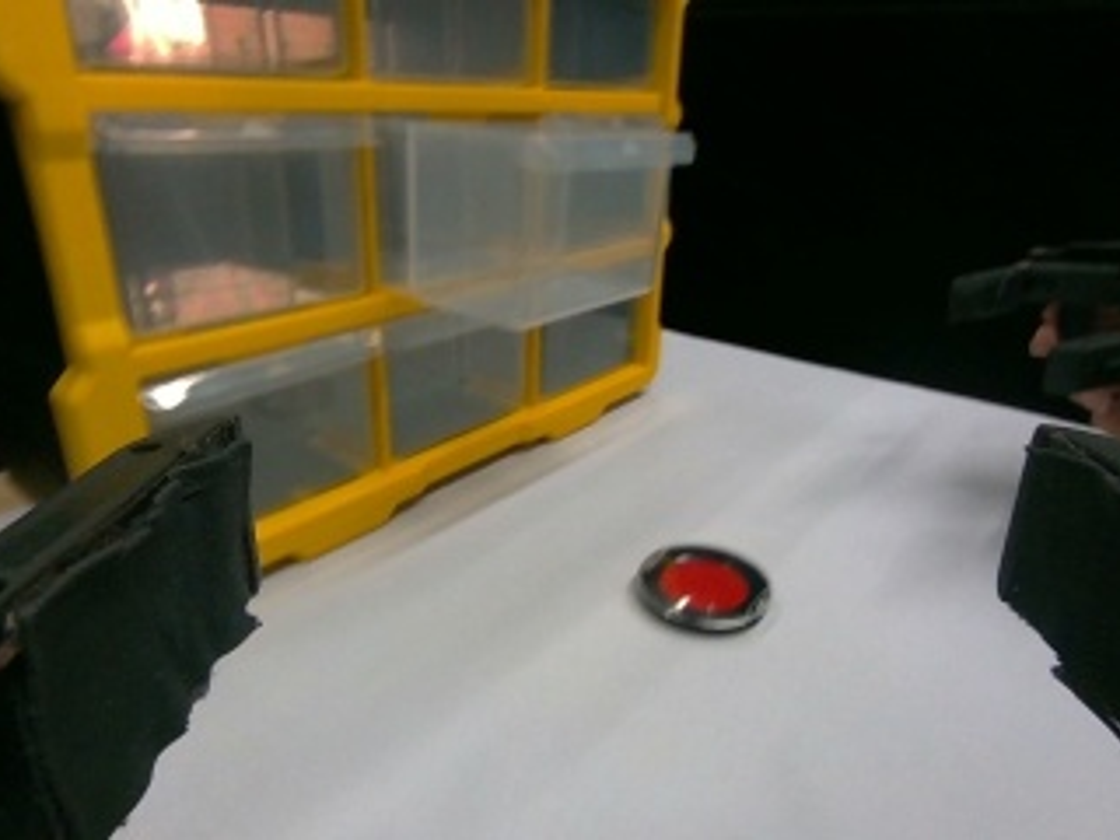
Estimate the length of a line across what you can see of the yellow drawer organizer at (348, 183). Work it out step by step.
True size ≈ 27.1 cm
Opposite edges: (50, 281), (659, 281)
Size in pixels = 659 - 50 = 609 px
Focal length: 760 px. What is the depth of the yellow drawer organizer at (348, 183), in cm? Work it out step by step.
Depth = focal length · true size / size in pixels = 760 · 27.1 / 609 = 33.8 cm
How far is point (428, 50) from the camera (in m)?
0.36
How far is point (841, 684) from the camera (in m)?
0.30
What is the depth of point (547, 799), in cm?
24.8
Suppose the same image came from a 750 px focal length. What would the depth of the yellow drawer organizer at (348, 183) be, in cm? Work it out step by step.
Depth = focal length · true size / size in pixels = 750 · 27.1 / 609 = 33.4 cm
